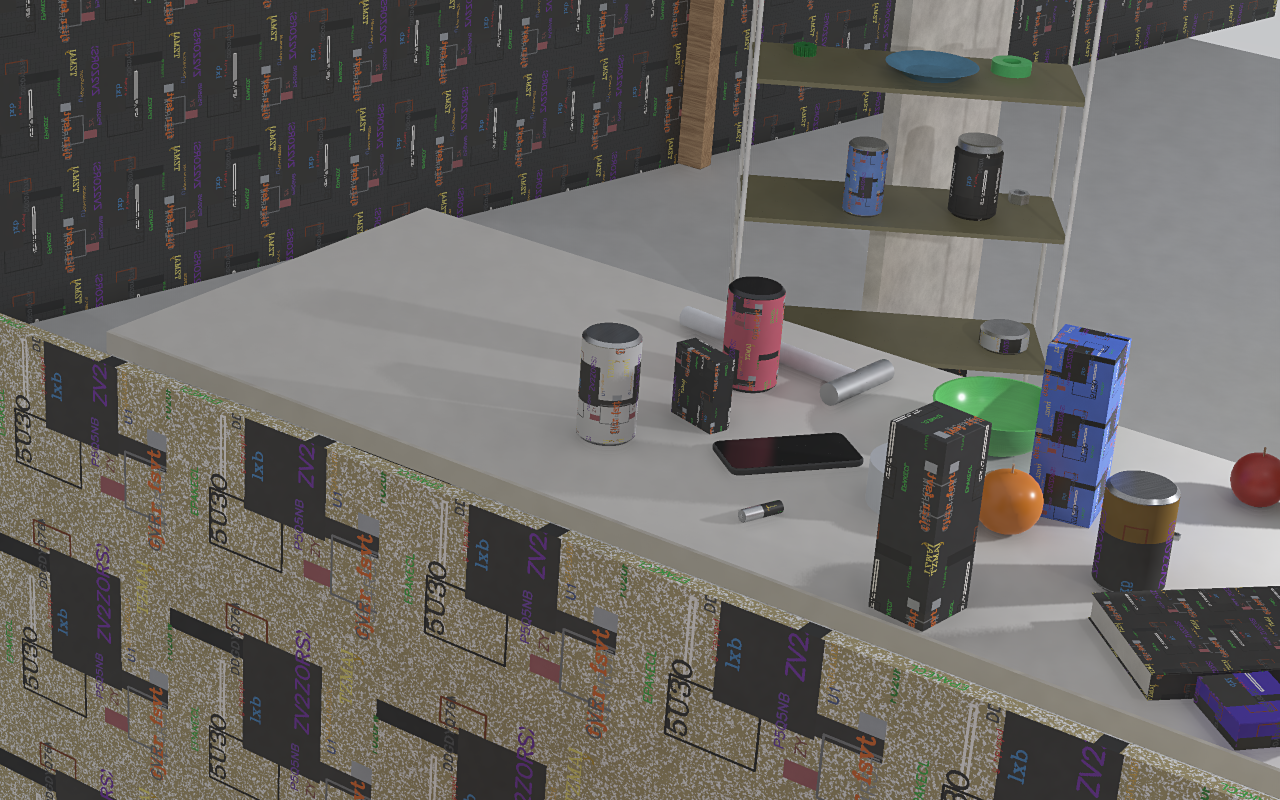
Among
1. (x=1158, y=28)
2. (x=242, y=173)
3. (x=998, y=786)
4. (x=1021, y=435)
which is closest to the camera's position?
(x=998, y=786)

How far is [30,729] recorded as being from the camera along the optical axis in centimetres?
291.7

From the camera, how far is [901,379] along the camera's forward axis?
119.33 inches

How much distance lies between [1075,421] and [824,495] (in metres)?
0.276

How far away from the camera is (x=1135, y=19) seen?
705.4 cm

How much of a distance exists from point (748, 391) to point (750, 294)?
0.118 m

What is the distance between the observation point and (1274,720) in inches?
90.82

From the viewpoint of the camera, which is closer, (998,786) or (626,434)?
(998,786)

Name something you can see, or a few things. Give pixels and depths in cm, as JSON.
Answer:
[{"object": "box", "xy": [1242, 708], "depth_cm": 232.3}]

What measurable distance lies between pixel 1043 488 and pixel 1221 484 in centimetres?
24.5

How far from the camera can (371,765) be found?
102.66 inches

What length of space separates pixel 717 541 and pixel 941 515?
28.3 cm

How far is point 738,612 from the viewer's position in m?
2.271

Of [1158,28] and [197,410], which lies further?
[1158,28]

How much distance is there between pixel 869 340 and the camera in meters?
4.406

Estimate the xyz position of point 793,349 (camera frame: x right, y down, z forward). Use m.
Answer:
(0.181, -0.060, 3.027)

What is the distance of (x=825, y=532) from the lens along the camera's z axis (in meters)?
2.651

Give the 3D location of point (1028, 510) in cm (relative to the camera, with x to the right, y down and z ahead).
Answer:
(39.9, 11.4, 264.1)
